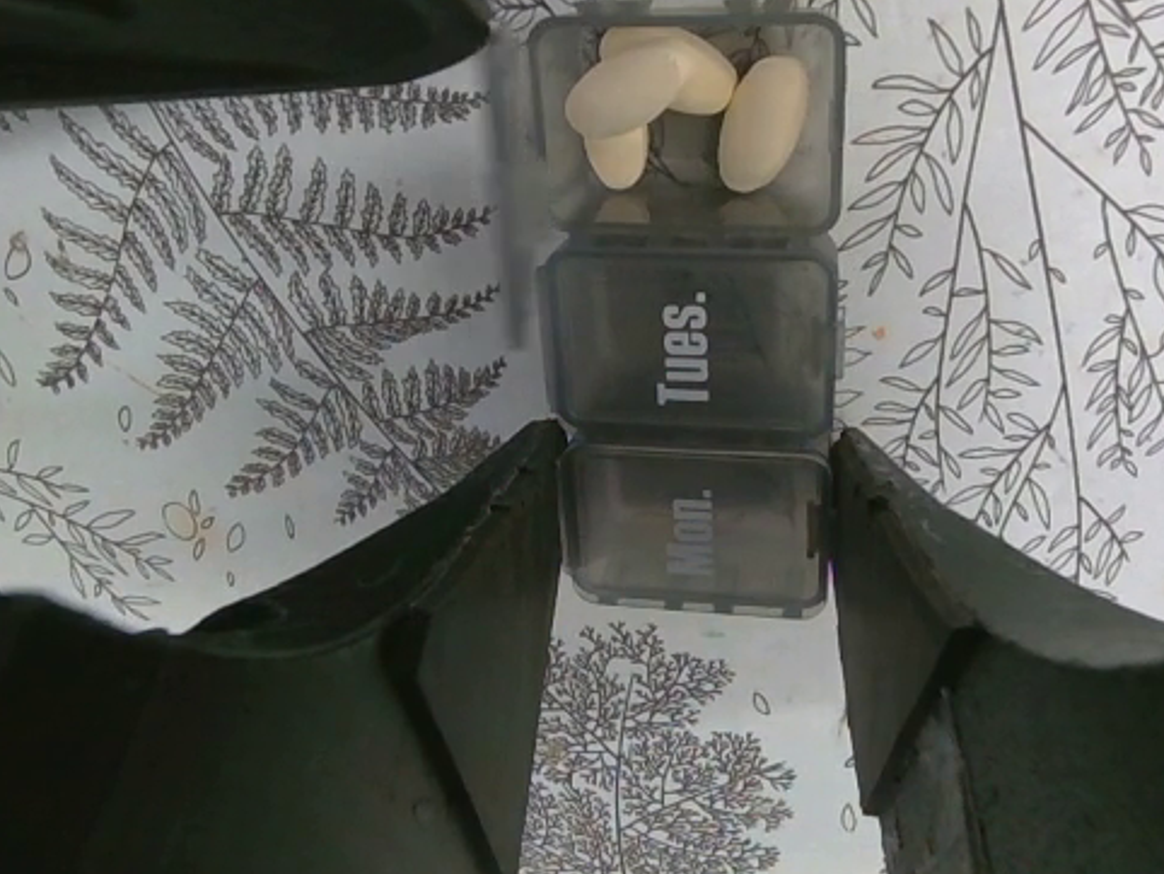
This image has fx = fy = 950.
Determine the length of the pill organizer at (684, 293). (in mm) 84 millimeters
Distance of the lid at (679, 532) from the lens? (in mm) 135 millimeters
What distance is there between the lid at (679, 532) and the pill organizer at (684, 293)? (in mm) 37 millimeters
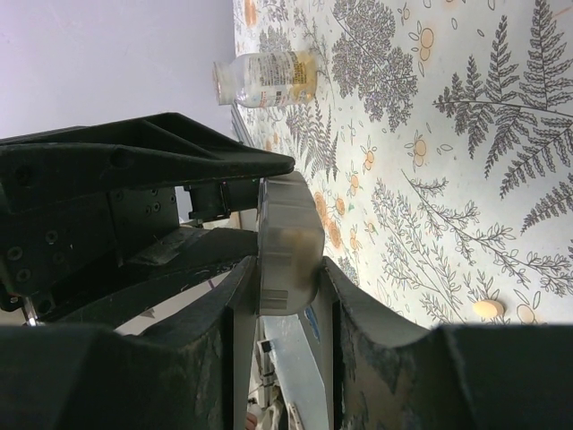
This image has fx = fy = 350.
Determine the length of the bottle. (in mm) 97 millimeters
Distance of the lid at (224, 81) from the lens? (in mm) 319 millimeters
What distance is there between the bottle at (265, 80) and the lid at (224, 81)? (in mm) 38 millimeters
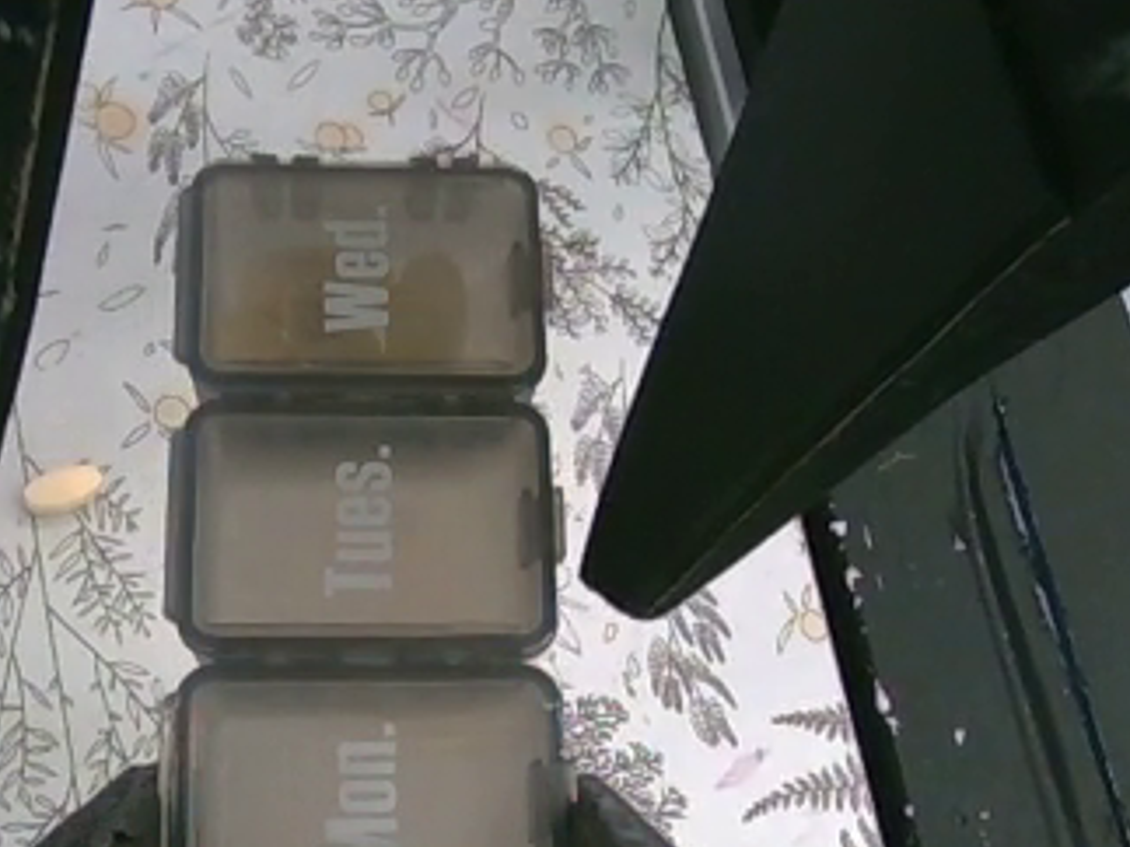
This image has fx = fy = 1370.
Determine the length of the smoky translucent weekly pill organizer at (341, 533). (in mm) 39 millimeters
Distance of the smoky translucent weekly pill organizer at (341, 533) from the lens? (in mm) 138 millimeters
